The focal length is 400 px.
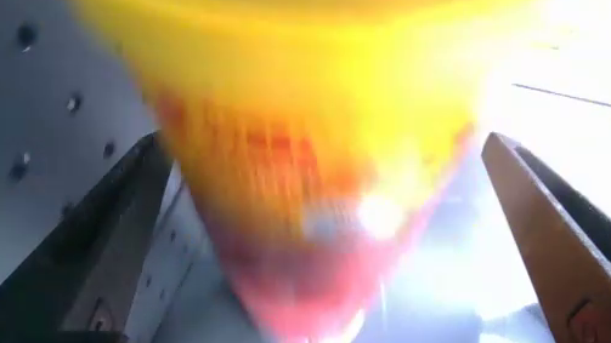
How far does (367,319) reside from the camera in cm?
21.8

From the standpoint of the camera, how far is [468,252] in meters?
0.24

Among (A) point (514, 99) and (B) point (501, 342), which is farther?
(A) point (514, 99)

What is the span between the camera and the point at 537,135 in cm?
29.2

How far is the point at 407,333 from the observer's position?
0.21m

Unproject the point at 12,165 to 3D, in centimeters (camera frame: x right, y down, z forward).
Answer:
(-7.8, -0.2, 10.3)

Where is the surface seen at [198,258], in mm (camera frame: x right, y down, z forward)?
(-61, 50, 226)

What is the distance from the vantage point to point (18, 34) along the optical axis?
96 millimetres

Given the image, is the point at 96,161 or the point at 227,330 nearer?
the point at 96,161

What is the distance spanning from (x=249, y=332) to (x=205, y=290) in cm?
3.3

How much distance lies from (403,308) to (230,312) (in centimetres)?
9.5

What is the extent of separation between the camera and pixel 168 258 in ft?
0.64

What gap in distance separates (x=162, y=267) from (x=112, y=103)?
91 millimetres

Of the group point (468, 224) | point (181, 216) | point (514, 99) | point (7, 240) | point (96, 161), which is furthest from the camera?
point (514, 99)

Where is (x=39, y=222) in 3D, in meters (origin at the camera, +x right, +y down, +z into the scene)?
(-0.080, 0.015, 0.116)

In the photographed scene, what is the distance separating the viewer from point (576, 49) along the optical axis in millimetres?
347

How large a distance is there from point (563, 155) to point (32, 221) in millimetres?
312

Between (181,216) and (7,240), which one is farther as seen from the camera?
(181,216)

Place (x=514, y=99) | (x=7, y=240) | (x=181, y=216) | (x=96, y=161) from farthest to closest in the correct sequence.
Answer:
(x=514, y=99)
(x=181, y=216)
(x=96, y=161)
(x=7, y=240)

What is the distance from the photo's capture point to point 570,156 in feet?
0.93

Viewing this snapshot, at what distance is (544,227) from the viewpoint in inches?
3.68

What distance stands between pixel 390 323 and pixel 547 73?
0.25 metres

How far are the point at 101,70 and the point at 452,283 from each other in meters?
0.21
